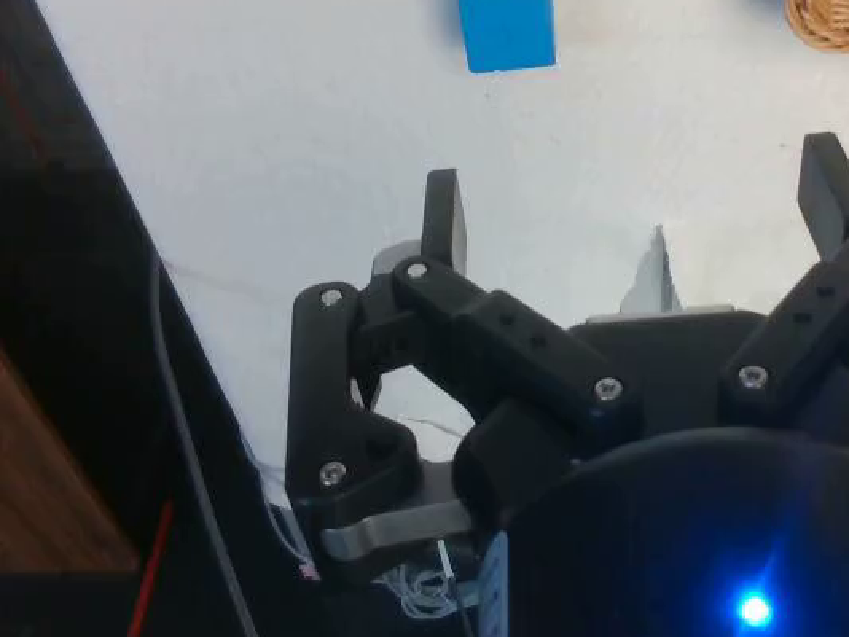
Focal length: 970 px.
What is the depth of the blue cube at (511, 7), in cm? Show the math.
Real size: about 4.9 cm
Edge pixels: (461, 12), (551, 4)
Apparent size = sqrt((551 - 461)^2 + (12 - 4)^2) = 90 px
Depth = focal length * real size / apparent size = 970 * 4.9 / 90 = 52.8 cm
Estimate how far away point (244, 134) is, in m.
0.648
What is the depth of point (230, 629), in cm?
112.3
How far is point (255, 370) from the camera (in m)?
0.828
